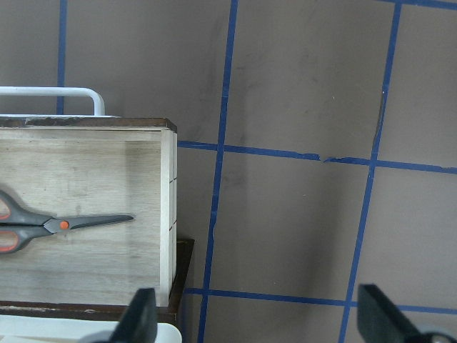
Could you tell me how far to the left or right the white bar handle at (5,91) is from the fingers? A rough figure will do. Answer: Estimate: 0.26 meters left.
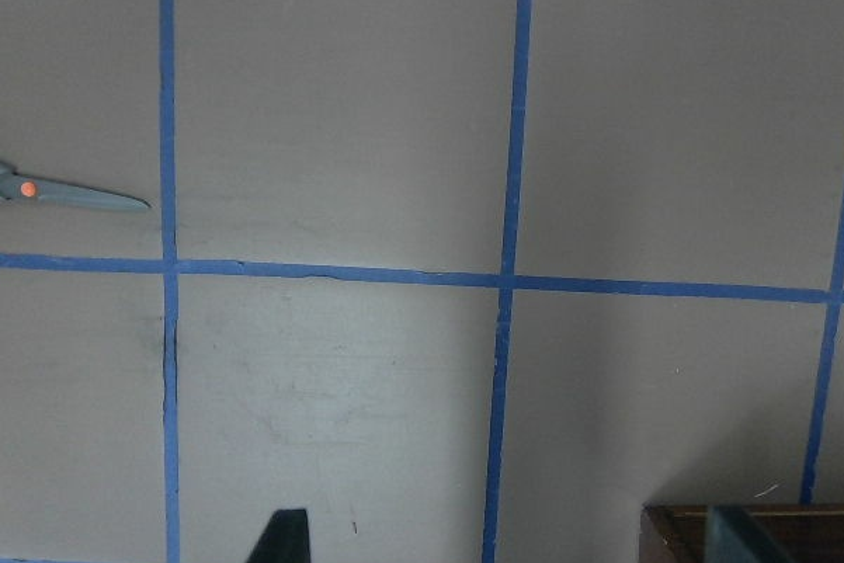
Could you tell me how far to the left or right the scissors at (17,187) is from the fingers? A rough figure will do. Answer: Estimate: 0.32 meters left.
